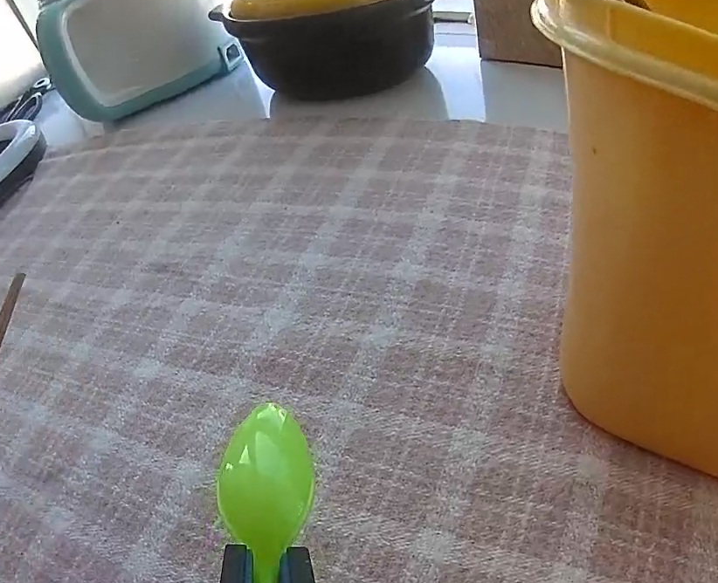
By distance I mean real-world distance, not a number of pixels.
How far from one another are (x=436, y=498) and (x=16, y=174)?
1.493 feet

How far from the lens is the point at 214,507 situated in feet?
0.582

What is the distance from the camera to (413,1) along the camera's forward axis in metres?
0.345

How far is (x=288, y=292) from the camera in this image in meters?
0.250

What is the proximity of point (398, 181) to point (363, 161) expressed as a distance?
3.3 cm

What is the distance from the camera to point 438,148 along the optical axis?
0.320m

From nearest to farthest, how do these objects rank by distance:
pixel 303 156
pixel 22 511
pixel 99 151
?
pixel 22 511
pixel 303 156
pixel 99 151

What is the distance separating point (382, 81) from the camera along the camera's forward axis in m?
0.390

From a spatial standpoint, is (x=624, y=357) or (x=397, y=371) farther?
(x=397, y=371)

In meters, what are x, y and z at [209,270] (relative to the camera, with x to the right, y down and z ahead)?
(-0.077, -0.012, 0.273)

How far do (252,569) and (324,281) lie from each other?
0.535ft

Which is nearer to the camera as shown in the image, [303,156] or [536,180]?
[536,180]

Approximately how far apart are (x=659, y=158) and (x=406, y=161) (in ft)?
0.739

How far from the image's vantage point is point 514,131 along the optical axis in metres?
0.327

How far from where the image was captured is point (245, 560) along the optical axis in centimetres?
10.0

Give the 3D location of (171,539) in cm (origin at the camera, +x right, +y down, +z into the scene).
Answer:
(-6.6, 8.8, 17.0)

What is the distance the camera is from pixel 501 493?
0.167m

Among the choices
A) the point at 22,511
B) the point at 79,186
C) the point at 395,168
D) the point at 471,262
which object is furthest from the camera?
the point at 79,186

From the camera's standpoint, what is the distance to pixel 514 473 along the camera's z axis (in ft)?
0.564

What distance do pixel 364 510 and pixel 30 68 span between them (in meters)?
0.790

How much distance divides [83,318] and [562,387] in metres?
0.240

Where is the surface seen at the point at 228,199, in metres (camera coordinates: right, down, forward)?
(-0.076, -0.058, 0.318)

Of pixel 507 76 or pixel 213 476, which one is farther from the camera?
pixel 507 76
